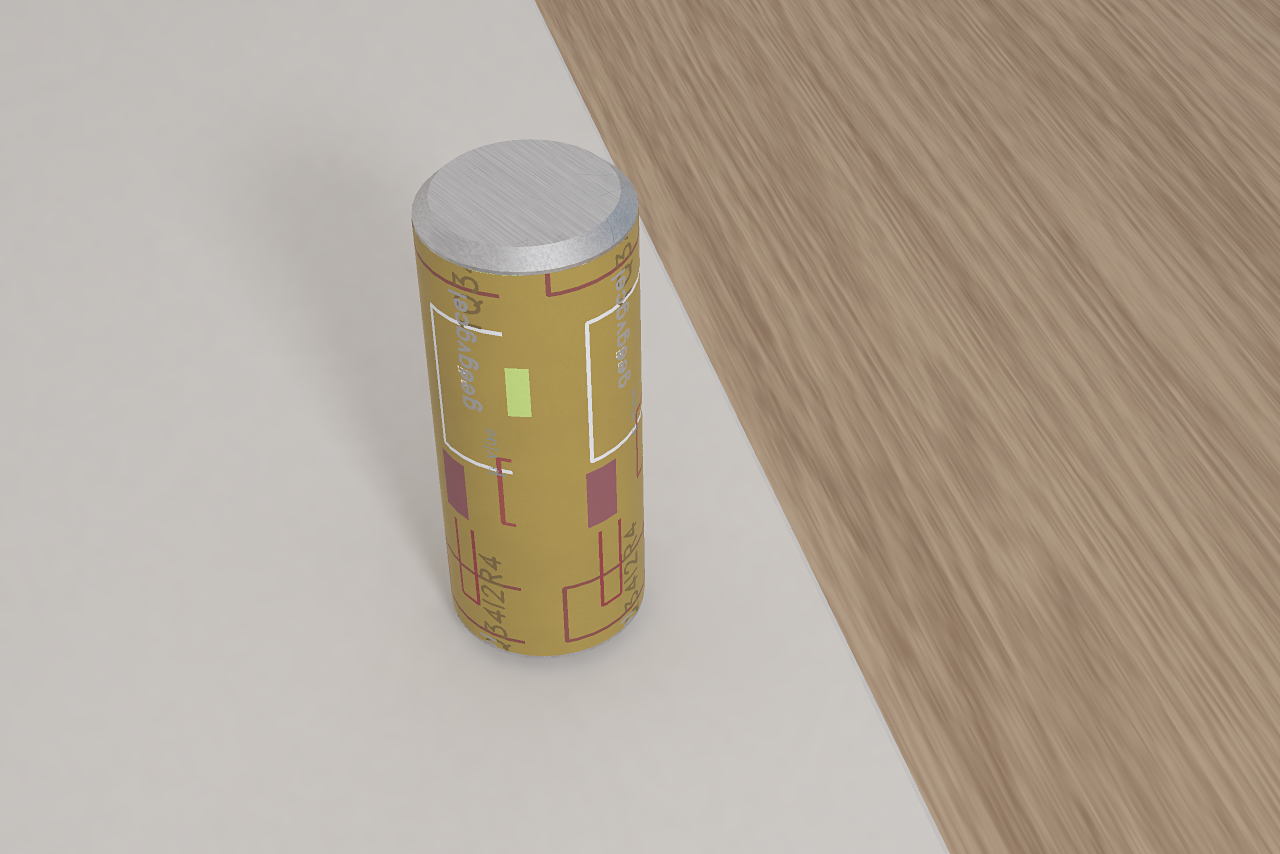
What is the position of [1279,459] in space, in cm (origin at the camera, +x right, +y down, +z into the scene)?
(50.1, 2.5, 153.0)

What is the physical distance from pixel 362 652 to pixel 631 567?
3.03 inches

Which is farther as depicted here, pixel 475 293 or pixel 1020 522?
pixel 1020 522

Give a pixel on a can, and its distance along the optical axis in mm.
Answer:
(536, 391), 459 mm

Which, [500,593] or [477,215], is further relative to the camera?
[500,593]

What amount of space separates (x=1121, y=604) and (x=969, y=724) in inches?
6.58

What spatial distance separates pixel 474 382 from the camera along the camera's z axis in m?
0.46

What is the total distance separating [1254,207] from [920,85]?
36.0cm

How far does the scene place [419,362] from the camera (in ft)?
2.04

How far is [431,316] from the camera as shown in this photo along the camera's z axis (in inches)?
18.10

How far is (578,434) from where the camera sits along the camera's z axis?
1.543 feet

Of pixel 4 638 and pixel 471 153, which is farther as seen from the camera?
pixel 4 638

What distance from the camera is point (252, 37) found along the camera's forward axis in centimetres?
78.2

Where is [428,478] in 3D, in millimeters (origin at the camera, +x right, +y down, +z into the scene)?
(-63, 15, 579)

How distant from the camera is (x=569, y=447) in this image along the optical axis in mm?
472

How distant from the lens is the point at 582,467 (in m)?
0.48

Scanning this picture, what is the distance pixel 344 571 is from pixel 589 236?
0.508ft

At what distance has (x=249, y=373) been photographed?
61.8cm
